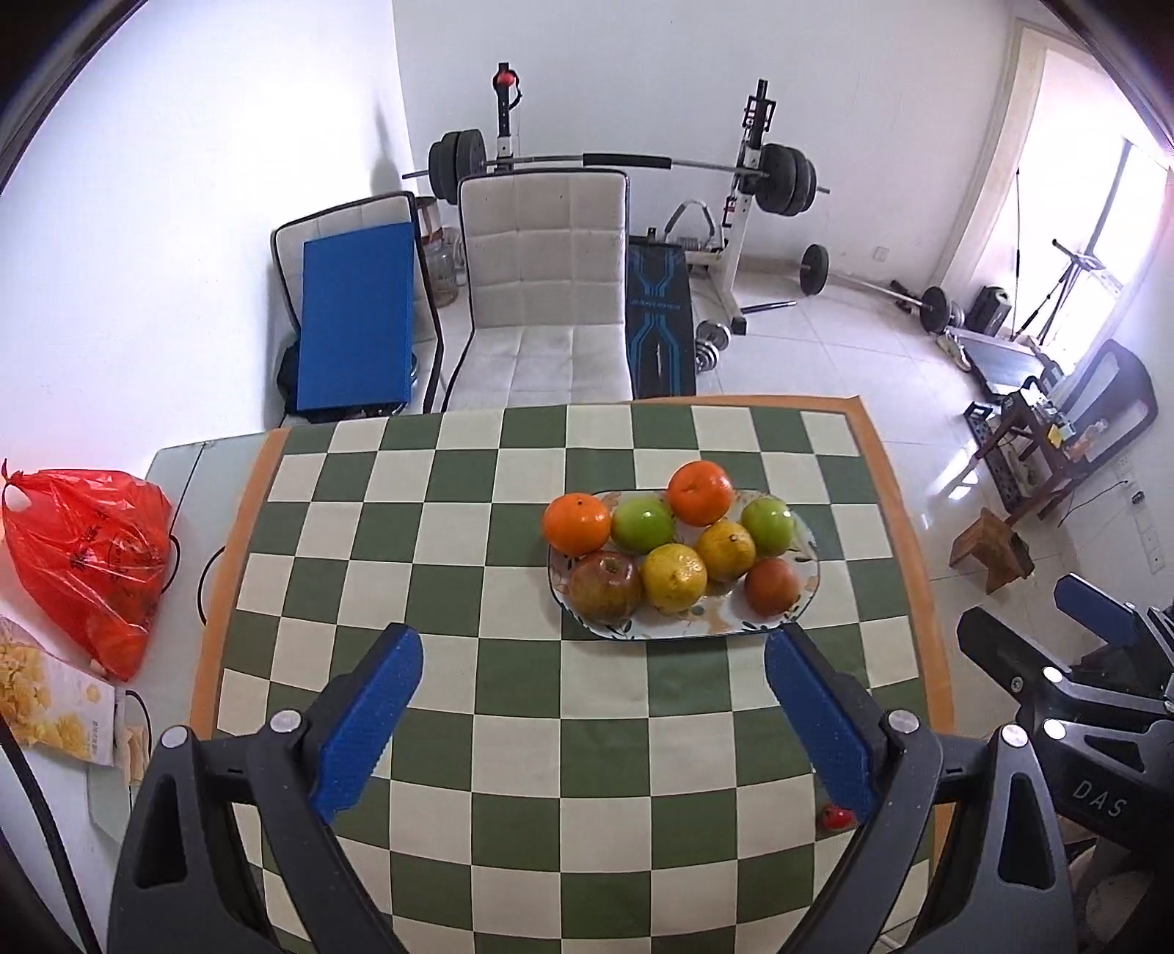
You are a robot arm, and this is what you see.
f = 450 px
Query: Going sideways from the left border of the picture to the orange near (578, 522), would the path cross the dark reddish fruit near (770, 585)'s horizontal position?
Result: No.
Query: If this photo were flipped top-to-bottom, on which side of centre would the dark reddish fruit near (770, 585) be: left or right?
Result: Right.
